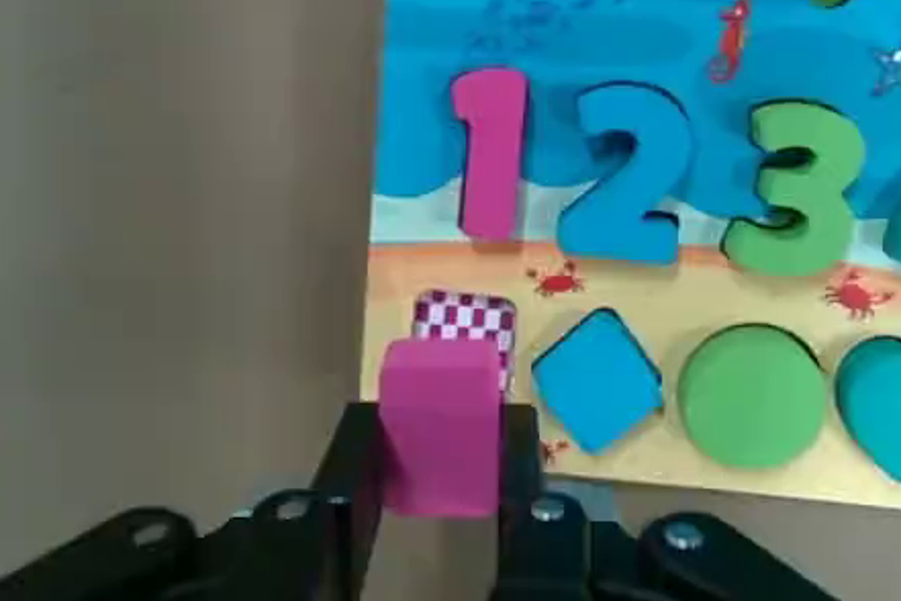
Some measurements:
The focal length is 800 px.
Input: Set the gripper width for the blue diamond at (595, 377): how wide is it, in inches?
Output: 1.0 in.
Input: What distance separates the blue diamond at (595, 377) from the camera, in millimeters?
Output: 177 mm.
